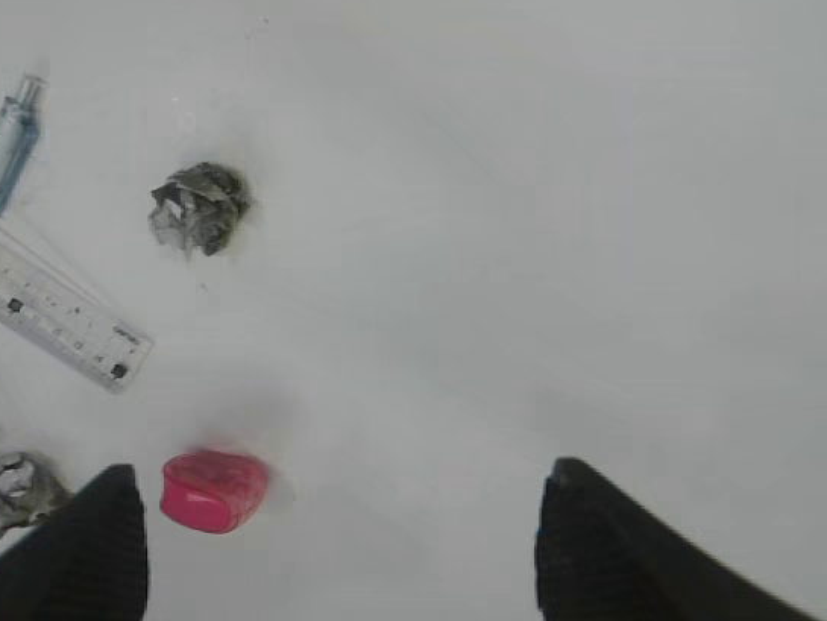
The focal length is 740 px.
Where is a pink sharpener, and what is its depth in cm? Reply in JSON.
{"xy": [216, 491], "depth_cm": 28.7}
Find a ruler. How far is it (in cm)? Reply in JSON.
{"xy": [38, 301], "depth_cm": 31.5}
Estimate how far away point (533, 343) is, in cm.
28.9
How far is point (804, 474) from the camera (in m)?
0.281
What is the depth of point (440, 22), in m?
0.273
